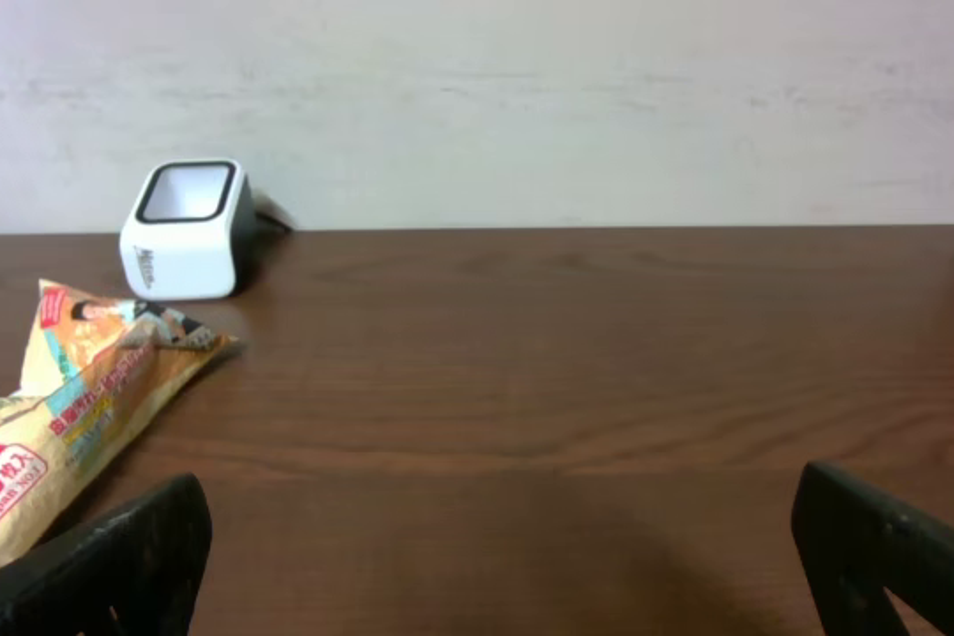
### what sideways move puts the gripper in line with the large yellow snack bag at (23, 447), in cm? Positive means right.
-21.9

### How far does the arm still need to advance before the fingertips are even with the large yellow snack bag at (23, 447), in cm?
14.2

